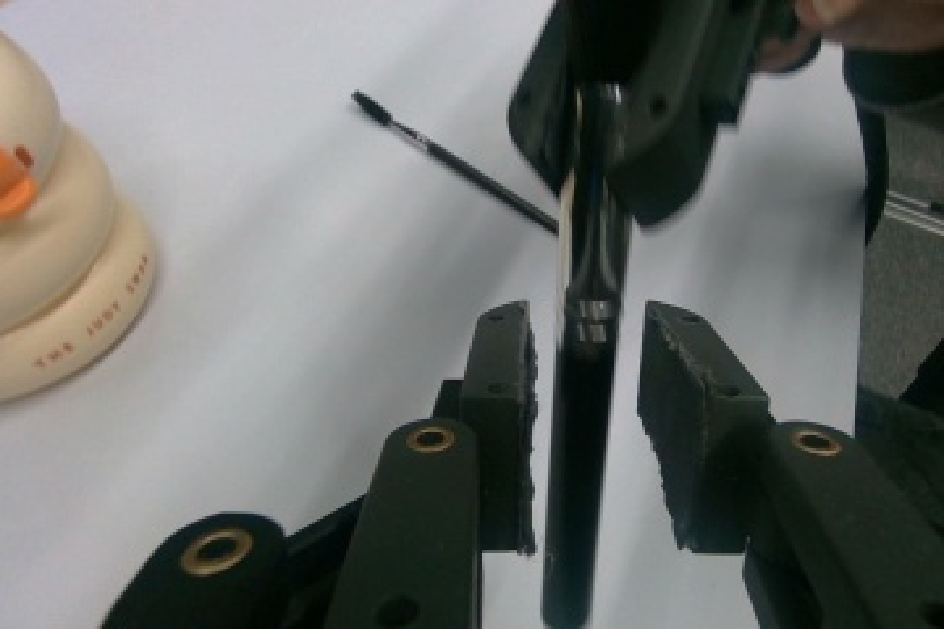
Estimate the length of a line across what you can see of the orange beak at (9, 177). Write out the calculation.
True size ≈ 1.7 cm
Edges: (9, 155), (9, 218)
Apparent size = 218 − 155 = 63 px
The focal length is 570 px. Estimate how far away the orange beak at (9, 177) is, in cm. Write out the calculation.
Distance = focal length × true size ÷ apparent size = 570 × 1.7 ÷ 63 = 15.4 cm
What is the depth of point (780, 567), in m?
0.07
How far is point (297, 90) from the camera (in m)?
0.32
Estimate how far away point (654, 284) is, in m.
0.26
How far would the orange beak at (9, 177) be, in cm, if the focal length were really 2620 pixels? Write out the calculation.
Distance = focal length × true size ÷ apparent size = 2620 × 1.7 ÷ 63 = 70.7 cm
